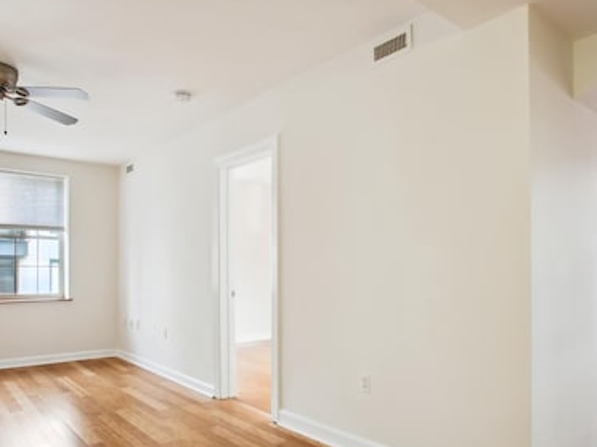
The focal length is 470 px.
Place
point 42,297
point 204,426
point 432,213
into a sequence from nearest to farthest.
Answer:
point 432,213 → point 204,426 → point 42,297

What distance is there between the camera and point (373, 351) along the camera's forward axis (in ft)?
9.60

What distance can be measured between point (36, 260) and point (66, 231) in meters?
0.53

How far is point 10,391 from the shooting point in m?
4.62

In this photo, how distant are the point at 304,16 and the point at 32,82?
229 centimetres

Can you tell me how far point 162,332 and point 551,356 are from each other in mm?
4233

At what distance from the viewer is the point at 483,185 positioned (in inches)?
96.4

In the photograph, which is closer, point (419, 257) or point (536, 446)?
point (536, 446)

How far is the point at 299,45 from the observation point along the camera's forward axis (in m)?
3.12

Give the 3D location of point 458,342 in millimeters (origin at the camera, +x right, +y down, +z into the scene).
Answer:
(875, 654, 2478)

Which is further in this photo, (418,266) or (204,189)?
(204,189)

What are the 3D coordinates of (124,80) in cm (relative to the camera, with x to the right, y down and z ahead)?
(-132, -107, 370)

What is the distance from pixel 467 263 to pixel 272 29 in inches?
70.4

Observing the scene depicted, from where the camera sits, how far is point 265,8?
268cm

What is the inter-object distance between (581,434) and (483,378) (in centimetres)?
80

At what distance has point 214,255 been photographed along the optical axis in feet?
14.7

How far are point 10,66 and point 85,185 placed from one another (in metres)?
3.36

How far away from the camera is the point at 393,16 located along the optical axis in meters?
2.78

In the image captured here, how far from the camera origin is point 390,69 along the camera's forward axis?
2.96 meters

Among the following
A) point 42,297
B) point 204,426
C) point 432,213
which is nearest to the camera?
point 432,213

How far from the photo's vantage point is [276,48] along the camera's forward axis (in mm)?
3166

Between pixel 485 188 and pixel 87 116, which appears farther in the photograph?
pixel 87 116

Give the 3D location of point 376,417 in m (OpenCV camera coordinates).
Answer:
(0.50, 1.25, 2.87)
